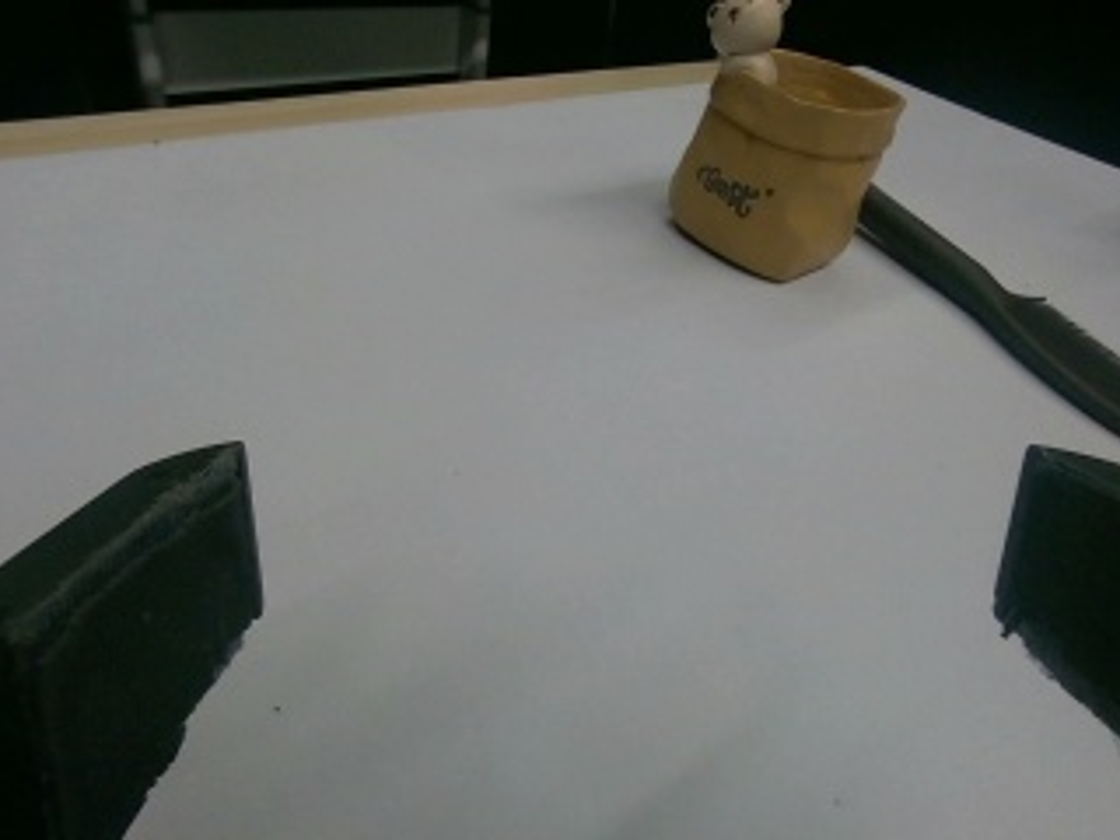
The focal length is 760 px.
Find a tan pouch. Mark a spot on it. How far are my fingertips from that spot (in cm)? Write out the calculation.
Where the fingertips would meet: pixel (624, 470), depth ≈ 11.4 cm
Tan pouch: pixel (778, 166), depth ≈ 30.6 cm
Ahead = object depth - fingertip depth = 30.6 - 11.4 = 19.2 cm
Right of the fingertips ≈ 7.9 cm
Down from the fingertips ≈ -11.0 cm
Total distance = sqrt(ahead^2 + right^2 + down^2) = sqrt(19.2^2 + 7.9^2 + (-11.0)^2) = 23.5 cm
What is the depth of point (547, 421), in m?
0.244
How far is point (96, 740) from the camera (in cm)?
5.9
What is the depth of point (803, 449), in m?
0.254
